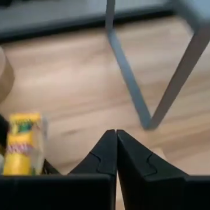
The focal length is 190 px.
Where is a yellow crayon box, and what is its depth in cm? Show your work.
Position in the image: (21, 145)
Edge pixels: (6, 141), (45, 147)
Size in the image = √((45 − 6)² + (147 − 141)²) = 39 px
True size ≈ 3.2 cm
Distance from the camera = focal length × true size / size in the image = 190 × 3.2 / 39 = 15.6 cm
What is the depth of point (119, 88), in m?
0.285
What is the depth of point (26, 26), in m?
0.343
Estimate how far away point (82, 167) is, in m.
0.065
